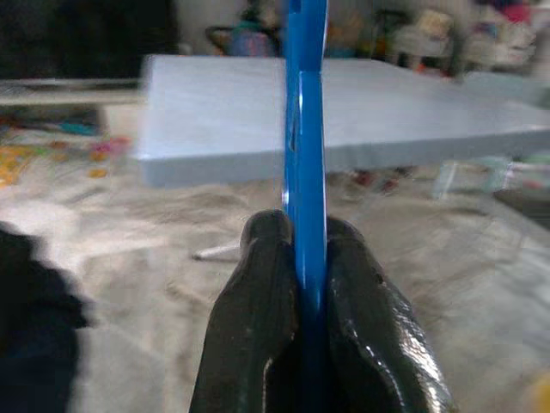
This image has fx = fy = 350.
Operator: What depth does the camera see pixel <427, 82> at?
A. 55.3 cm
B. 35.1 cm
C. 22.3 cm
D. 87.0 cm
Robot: D. 87.0 cm
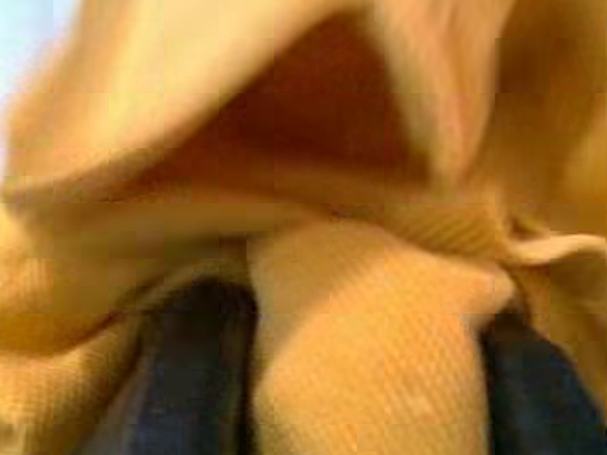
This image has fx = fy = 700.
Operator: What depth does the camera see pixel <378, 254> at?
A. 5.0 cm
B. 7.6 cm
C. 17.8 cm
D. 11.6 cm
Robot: B. 7.6 cm
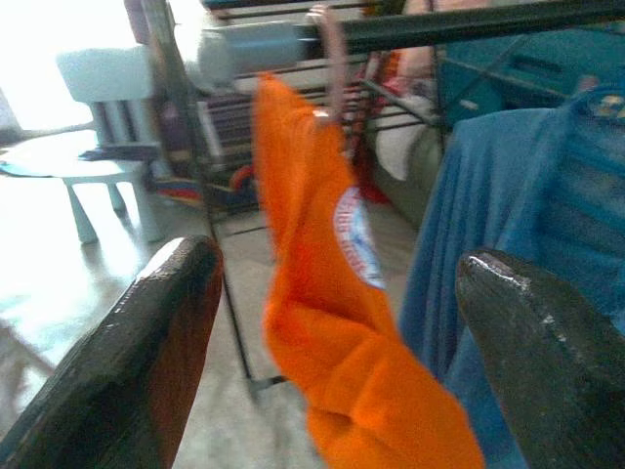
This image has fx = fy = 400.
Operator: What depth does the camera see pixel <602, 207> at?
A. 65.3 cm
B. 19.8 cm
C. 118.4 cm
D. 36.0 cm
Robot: D. 36.0 cm
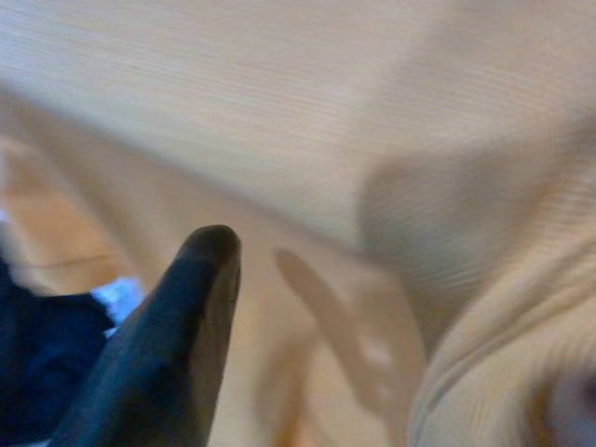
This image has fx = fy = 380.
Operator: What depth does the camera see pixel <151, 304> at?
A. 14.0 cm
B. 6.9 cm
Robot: B. 6.9 cm
